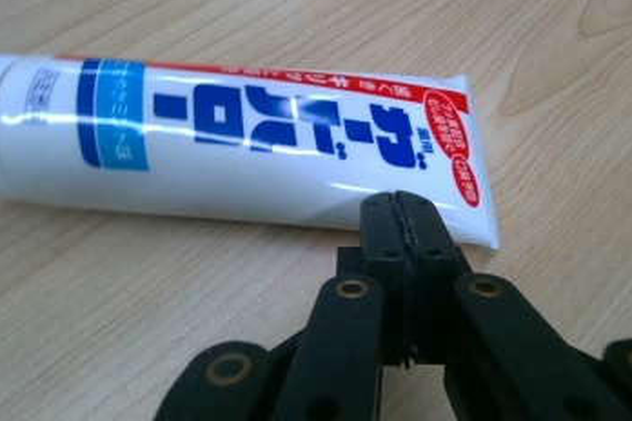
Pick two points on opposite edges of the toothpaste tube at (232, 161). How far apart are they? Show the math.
Physical size ≈ 4.0 cm
Endpoints: (229, 217), (237, 71)
Size in pixels = sqrt((237 - 229)^2 + (217 - 71)^2) = 146 px
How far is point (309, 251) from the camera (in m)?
0.120
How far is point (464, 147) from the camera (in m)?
0.118
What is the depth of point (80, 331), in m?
0.109
